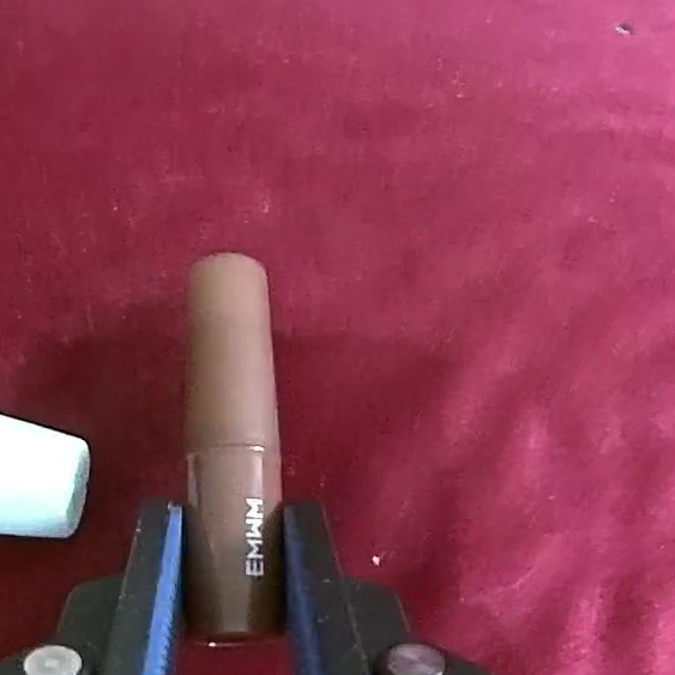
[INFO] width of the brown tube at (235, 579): 0.016 m
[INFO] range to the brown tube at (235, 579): 0.112 m
